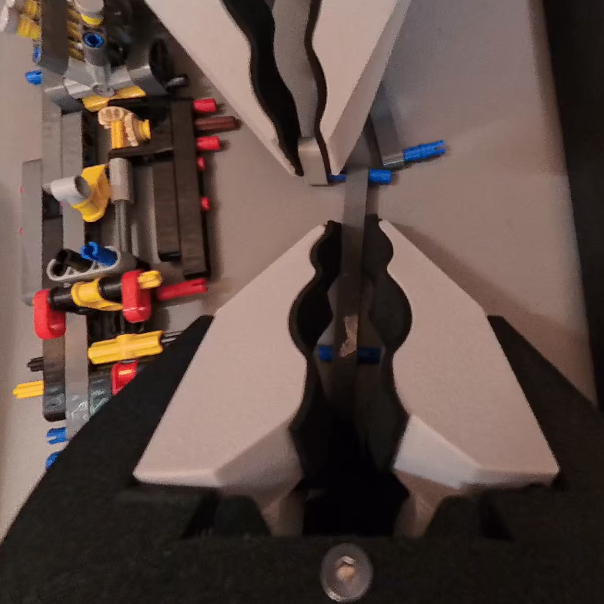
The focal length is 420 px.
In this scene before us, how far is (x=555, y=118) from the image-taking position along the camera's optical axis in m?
0.143

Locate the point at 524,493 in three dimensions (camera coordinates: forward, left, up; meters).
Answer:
(0.060, -0.034, -0.028)

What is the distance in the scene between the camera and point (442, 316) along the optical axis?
93mm

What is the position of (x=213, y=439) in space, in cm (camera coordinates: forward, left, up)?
(7.3, 1.3, -2.2)

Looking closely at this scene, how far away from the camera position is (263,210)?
0.513 ft

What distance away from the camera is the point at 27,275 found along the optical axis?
0.159 meters

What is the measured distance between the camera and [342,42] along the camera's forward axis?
0.098 m

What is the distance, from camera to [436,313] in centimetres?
9.4

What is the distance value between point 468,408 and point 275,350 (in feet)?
0.129

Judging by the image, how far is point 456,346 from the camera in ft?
0.279

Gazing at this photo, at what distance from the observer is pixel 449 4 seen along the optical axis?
157 millimetres

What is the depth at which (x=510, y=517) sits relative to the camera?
0.188 ft

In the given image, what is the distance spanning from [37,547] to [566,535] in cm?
7.1

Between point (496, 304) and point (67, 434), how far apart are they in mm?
146

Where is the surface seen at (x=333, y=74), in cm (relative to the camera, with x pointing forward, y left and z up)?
(10.4, -0.9, 5.9)
